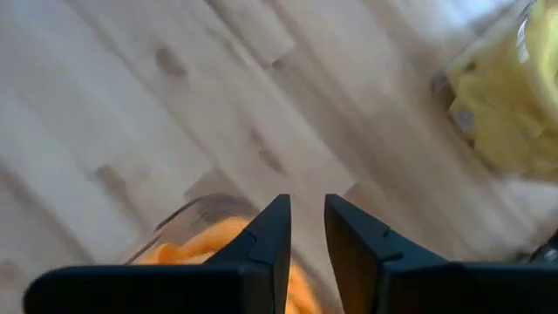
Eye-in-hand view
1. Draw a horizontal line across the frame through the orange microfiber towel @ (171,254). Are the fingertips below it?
no
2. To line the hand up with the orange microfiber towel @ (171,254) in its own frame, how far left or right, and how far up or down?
9.7 cm left and 8.9 cm down
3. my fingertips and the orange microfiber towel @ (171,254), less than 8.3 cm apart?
no
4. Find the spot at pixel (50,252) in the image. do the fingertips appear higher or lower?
higher
